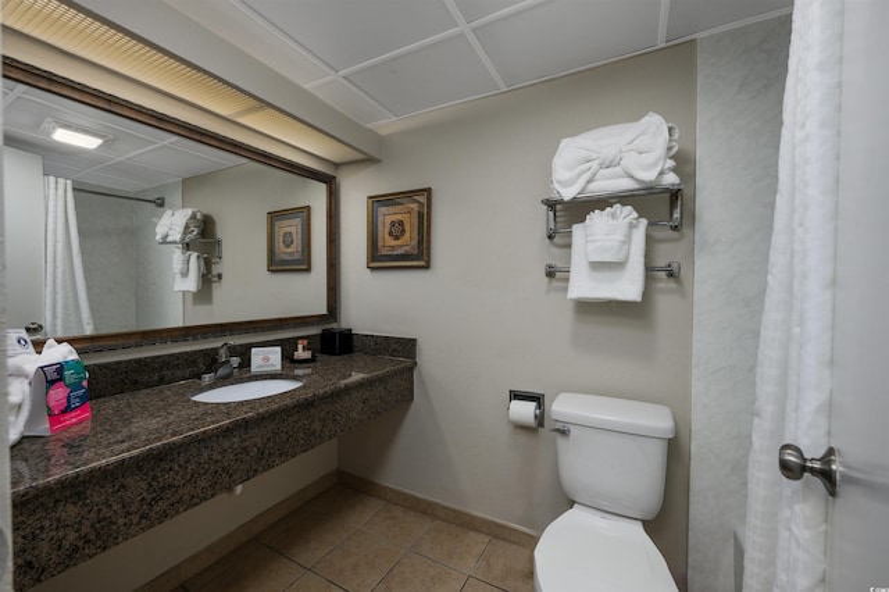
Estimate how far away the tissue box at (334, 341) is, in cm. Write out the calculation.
Edge pixels: (320, 341), (353, 341)
Real span ≈ 19.4 cm
Span in the image = 353 − 320 = 33 px
Focal length ≈ 370 px
Distance from the camera = focal length × real span / span in the image = 370 × 19.4 / 33 = 217.5 cm
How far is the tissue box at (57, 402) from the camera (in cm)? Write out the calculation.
Edge pixels: (57, 362), (57, 432)
Real span ≈ 20.0 cm
Span in the image = 432 − 362 = 70 px
Distance from the camera = focal length × real span / span in the image = 370 × 20.0 / 70 = 105.7 cm
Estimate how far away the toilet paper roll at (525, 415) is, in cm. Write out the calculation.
Edge pixels: (507, 412), (538, 412)
Real span ≈ 14.0 cm
Span in the image = 538 − 507 = 31 px
Distance from the camera = focal length × real span / span in the image = 370 × 14.0 / 31 = 167.1 cm
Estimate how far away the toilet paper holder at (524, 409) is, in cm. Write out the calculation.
Edge pixels: (526, 391), (526, 427)
Real span ≈ 17.4 cm
Span in the image = 427 − 391 = 36 px
Distance from the camera = focal length × real span / span in the image = 370 × 17.4 / 36 = 178.8 cm
